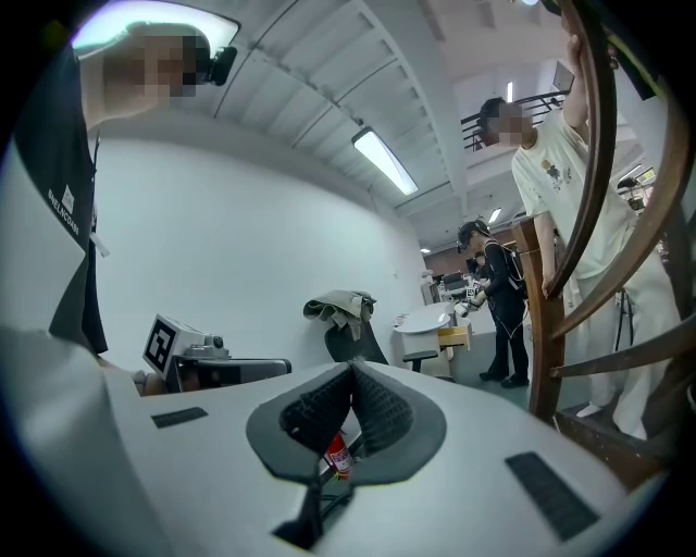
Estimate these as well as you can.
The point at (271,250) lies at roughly 0.94m from the camera.
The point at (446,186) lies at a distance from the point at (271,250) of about 3.16m.
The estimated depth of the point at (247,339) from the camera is 0.71m.
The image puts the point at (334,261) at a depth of 1.36m.
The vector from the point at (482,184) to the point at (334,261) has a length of 3.00m.
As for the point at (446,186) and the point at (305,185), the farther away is the point at (446,186).
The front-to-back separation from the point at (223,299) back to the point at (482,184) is 1.51m.
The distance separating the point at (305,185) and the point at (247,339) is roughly 1.29m.
